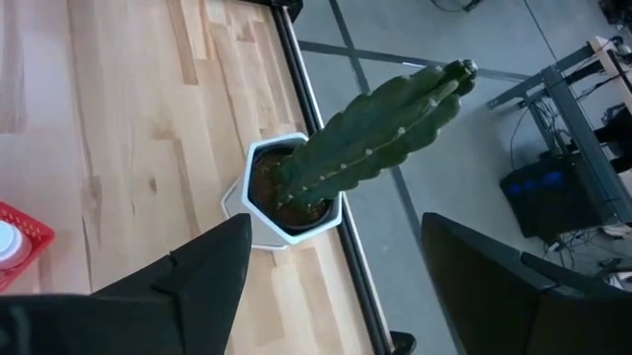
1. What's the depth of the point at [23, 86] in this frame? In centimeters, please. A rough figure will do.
41 cm
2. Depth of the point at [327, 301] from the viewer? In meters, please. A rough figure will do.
0.51 m
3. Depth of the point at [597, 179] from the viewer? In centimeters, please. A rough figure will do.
219 cm
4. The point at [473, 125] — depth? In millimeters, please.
2726 mm
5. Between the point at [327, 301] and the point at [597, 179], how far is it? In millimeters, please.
2561 mm
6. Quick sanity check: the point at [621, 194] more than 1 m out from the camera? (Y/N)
Y
